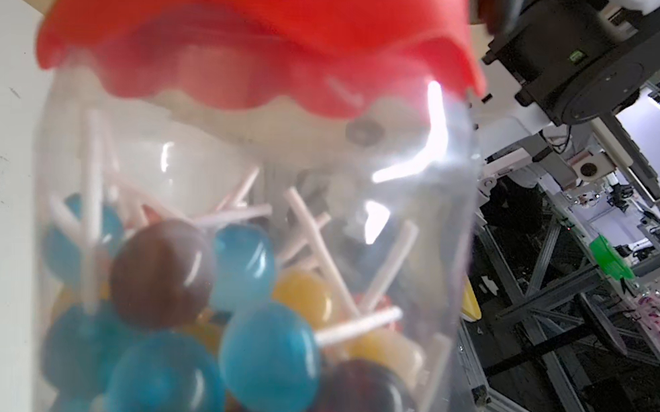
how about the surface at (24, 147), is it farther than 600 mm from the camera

nope

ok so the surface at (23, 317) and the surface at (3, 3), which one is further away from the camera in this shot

the surface at (3, 3)

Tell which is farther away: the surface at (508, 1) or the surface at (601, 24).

the surface at (601, 24)

